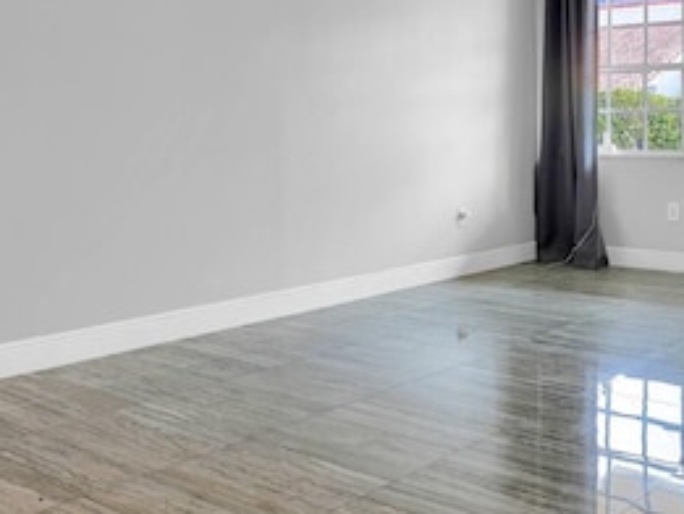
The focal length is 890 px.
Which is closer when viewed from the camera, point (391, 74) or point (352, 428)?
point (352, 428)

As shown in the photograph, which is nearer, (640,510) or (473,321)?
(640,510)

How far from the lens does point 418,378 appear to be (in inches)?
137

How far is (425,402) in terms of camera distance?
3.17 metres

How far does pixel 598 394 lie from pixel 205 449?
4.58 feet

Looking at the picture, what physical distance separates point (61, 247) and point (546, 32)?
4.07 meters

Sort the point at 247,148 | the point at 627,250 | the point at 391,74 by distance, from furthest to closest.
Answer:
the point at 627,250, the point at 391,74, the point at 247,148

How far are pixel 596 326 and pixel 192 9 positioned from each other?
2.47m

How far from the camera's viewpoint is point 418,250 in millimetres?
5697

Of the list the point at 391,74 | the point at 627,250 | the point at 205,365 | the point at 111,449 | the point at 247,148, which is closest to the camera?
the point at 111,449

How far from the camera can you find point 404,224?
18.2ft

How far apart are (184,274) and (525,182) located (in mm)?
3239

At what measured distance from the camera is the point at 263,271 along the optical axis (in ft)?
15.3

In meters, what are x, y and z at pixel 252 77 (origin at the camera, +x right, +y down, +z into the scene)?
(-0.44, -0.91, 4.49)

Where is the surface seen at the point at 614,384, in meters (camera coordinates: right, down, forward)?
(1.03, 0.47, 3.33)

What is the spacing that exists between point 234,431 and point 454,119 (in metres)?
3.50

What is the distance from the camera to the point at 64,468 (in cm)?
265

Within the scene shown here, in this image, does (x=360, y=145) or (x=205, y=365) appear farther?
(x=360, y=145)

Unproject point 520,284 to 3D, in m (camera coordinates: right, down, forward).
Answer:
(1.15, 0.17, 5.67)

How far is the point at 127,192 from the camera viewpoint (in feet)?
13.2

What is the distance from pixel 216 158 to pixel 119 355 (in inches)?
40.4

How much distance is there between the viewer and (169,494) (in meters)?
2.43

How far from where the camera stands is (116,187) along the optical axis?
3.97 m
